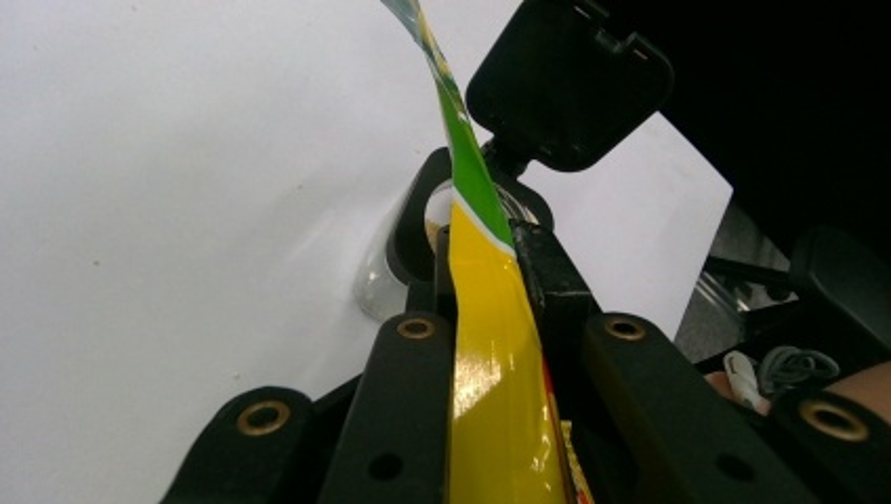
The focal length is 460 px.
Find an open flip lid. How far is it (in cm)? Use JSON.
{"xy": [568, 80], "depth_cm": 19.6}
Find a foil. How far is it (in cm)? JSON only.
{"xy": [494, 347], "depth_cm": 8.1}
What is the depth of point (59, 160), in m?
0.226
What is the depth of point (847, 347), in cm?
34.5
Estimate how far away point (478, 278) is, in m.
0.093
